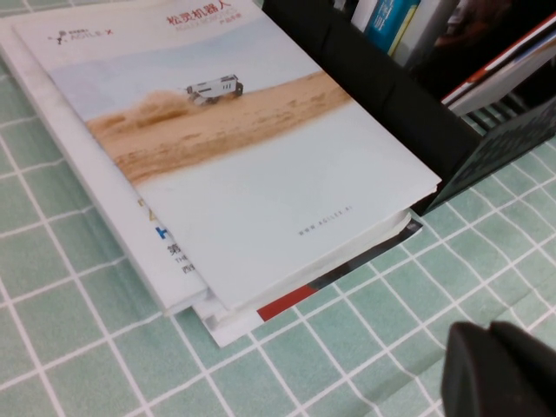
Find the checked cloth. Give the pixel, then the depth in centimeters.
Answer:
(69, 347), 31.2 centimeters

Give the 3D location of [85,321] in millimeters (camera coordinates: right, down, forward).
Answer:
(-114, 65, 324)

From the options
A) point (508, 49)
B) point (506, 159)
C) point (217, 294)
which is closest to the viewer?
point (217, 294)

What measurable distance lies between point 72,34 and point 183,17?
0.100 m

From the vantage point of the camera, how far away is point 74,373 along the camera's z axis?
0.997ft

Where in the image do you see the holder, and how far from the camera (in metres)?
(383, 96), 0.454 metres

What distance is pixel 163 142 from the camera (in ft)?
1.223

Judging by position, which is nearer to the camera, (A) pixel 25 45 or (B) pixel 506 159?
(A) pixel 25 45

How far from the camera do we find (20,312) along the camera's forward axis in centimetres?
31.8

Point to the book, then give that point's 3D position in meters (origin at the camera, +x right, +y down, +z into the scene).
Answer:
(252, 147), at (-0.014, -0.051, 0.393)

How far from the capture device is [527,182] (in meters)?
0.539

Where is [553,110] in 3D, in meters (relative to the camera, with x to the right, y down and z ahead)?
(0.262, -0.097, 0.492)

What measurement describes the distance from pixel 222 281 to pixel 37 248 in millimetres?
128

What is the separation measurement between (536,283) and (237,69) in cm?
31.3

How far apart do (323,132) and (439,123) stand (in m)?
0.089

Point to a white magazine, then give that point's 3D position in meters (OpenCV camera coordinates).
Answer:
(130, 234), at (-0.085, 0.012, 0.319)

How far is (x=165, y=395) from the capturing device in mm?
310

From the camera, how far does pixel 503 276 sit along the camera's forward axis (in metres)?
0.444

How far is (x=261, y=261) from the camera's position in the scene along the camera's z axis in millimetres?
332

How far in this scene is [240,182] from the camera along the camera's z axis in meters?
0.368
